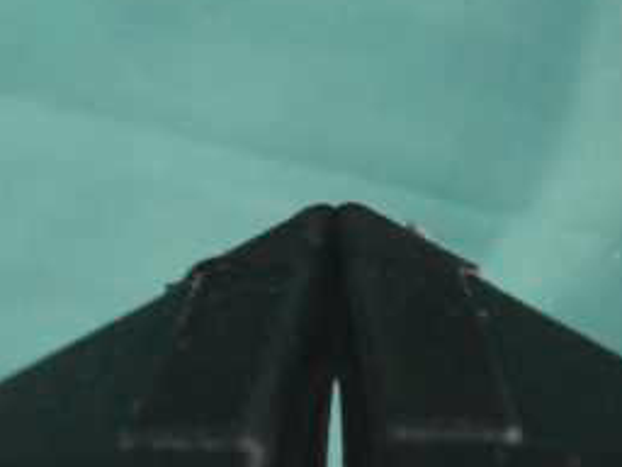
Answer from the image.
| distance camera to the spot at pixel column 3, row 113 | 0.411 m. |
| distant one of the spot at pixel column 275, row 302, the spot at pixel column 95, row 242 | The spot at pixel column 95, row 242. |
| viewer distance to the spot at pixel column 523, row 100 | 0.398 m. |
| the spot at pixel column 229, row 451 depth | 0.093 m. |
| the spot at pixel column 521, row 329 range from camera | 0.112 m. |
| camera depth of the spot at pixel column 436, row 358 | 0.106 m. |
